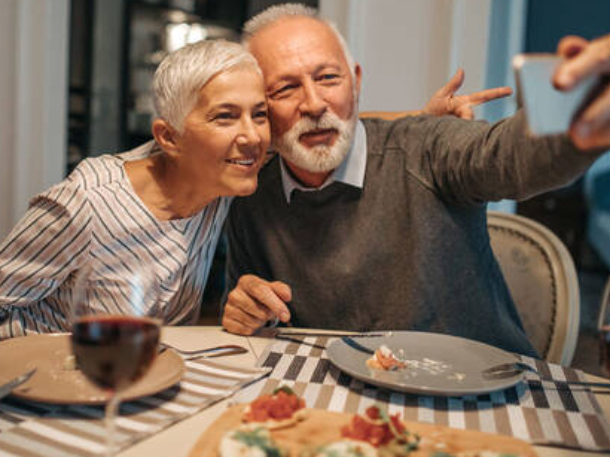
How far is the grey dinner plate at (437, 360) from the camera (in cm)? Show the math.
Endpoints: (325, 355), (524, 372)
True span: about 31.4 cm
Apparent span = sqrt((524 - 325)^2 + (372 - 355)^2) = 200 px
Focal length: about 670 px
Depth = focal length * true span / apparent span = 670 * 31.4 / 200 = 105.2 cm
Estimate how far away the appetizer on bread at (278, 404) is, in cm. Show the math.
Endpoints: (244, 422), (301, 397)
True span: about 7.7 cm
Apparent span = sqrt((301 - 244)^2 + (422 - 397)^2) = 62 px
Depth = focal length * true span / apparent span = 670 * 7.7 / 62 = 83.2 cm
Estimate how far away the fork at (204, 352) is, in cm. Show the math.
Endpoints: (160, 352), (247, 352)
True span: about 14.6 cm
Apparent span = 247 - 160 = 87 px
Depth = focal length * true span / apparent span = 670 * 14.6 / 87 = 112.4 cm
